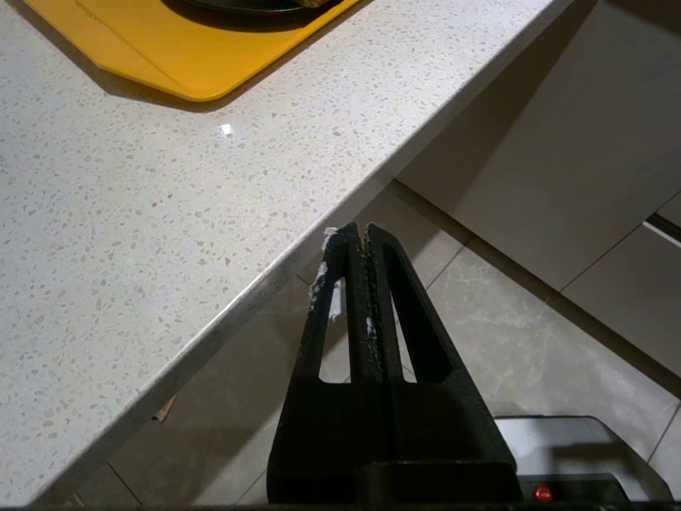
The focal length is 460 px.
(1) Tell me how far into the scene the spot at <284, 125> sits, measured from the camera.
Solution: ~32.2 cm
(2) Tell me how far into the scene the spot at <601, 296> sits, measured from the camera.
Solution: ~98.1 cm
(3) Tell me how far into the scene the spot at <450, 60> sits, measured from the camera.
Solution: ~35.7 cm
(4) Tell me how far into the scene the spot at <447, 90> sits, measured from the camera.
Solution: ~34.2 cm
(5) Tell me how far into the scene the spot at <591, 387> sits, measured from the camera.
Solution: ~106.6 cm
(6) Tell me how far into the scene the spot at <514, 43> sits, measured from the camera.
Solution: ~38.3 cm
